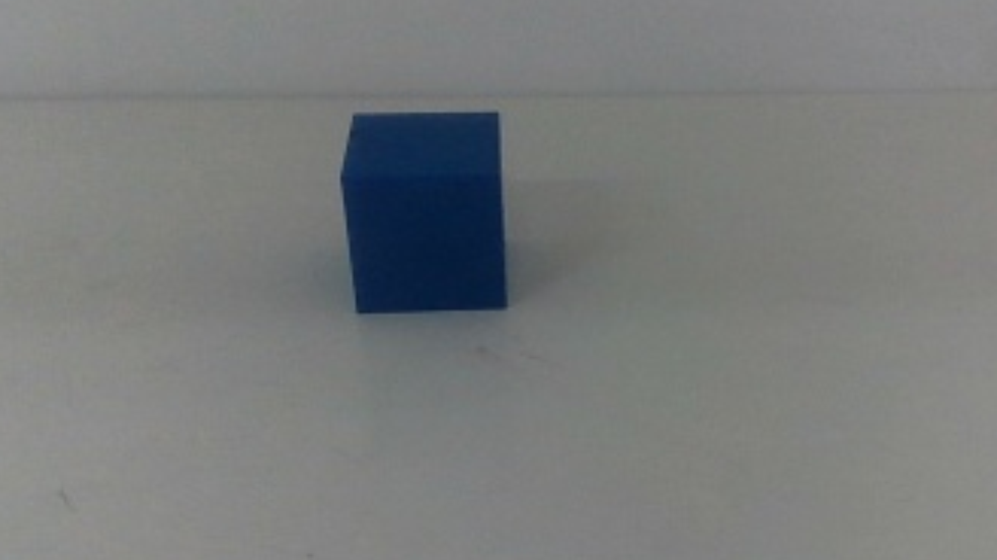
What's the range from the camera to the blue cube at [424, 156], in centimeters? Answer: 45.2 centimeters from the camera.
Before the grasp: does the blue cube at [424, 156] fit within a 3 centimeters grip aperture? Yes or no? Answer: No.
